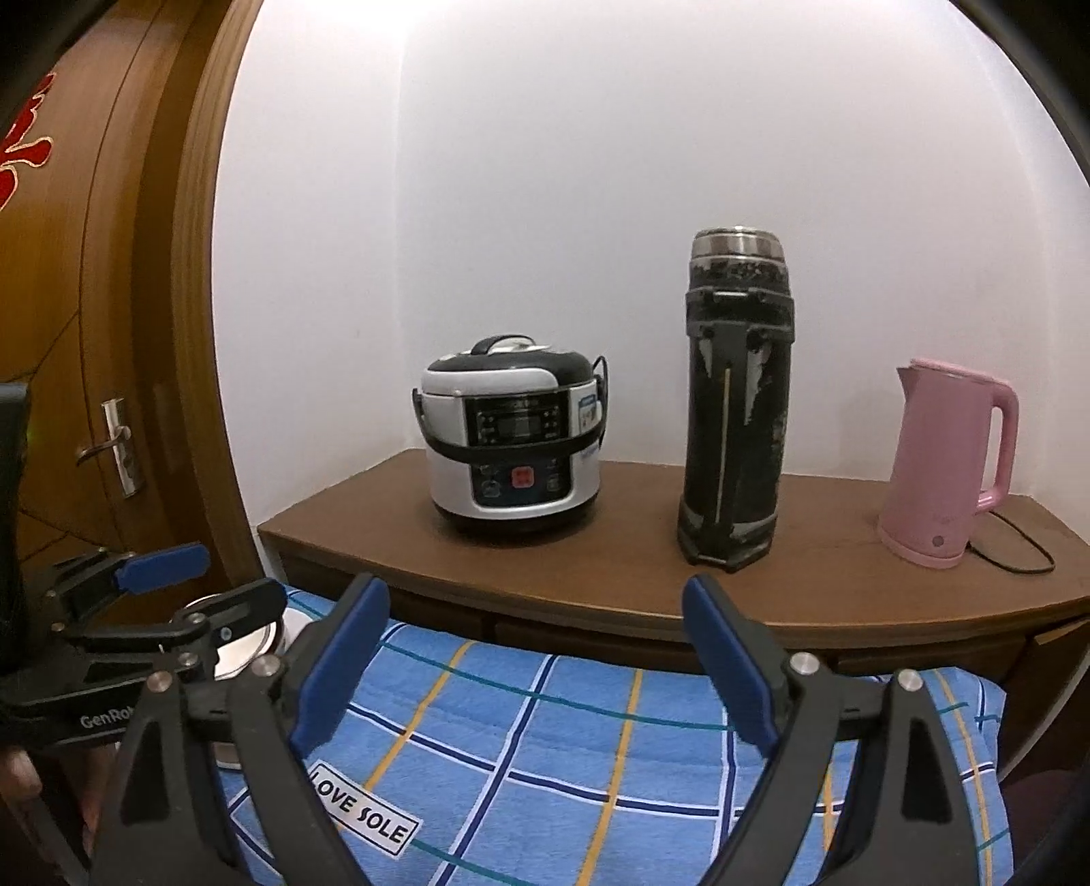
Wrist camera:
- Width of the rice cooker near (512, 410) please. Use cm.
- 20 cm
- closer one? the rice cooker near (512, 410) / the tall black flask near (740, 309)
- The tall black flask
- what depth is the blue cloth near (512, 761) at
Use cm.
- 24 cm
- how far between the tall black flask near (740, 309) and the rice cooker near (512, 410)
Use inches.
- 9 in
